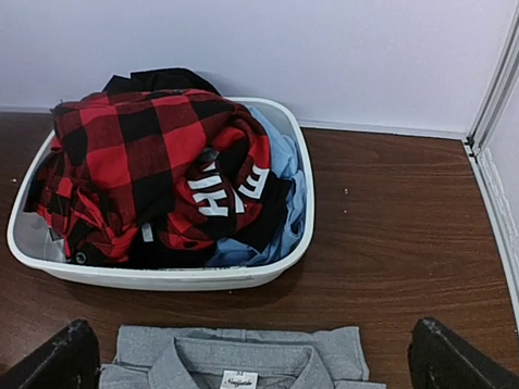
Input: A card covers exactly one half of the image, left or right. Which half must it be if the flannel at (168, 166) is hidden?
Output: left
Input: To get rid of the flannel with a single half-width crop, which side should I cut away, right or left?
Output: left
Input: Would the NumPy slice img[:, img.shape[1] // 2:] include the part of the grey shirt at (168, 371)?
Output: no
